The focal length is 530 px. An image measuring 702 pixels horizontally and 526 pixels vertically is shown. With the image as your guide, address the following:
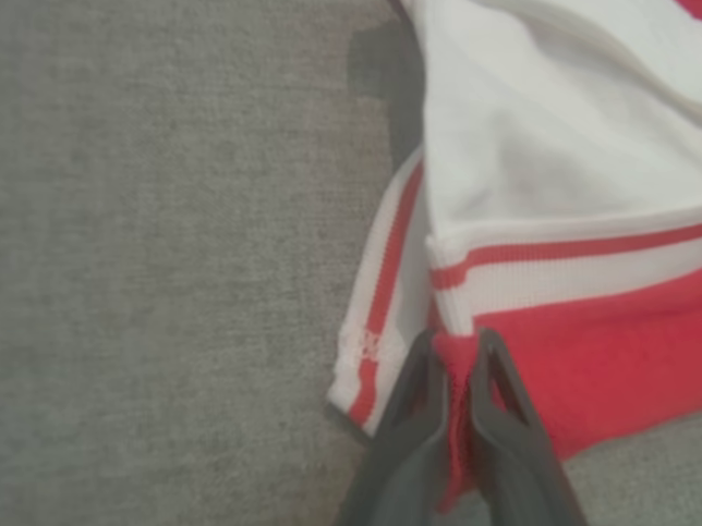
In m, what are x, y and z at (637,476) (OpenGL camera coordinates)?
(0.059, -0.045, -0.100)

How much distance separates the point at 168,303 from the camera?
0.333ft

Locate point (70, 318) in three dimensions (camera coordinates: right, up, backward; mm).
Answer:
(-45, -9, -98)

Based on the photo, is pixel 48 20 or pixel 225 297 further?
pixel 48 20

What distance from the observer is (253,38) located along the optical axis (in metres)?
0.131

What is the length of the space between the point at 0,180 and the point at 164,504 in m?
0.063

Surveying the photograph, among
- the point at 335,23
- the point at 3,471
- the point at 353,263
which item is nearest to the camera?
the point at 3,471

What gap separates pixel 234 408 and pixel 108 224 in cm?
4.0

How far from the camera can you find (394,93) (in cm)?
13.0

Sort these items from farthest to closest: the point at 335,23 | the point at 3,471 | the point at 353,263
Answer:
the point at 335,23
the point at 353,263
the point at 3,471

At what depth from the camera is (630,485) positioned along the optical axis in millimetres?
99

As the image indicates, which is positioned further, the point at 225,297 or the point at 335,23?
the point at 335,23

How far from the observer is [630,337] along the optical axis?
0.108m

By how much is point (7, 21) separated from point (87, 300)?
0.063m

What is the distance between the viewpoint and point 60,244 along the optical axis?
0.103 meters

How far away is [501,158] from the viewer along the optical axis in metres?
0.108

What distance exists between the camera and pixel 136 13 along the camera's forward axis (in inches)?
5.07

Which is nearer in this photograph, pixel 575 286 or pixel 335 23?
pixel 575 286

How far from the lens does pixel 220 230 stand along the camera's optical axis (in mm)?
109

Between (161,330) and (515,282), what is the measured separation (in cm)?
6.5

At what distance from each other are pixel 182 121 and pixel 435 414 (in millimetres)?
78

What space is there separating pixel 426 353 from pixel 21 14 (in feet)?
0.349

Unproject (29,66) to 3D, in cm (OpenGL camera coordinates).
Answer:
(-6.0, 3.7, -11.8)
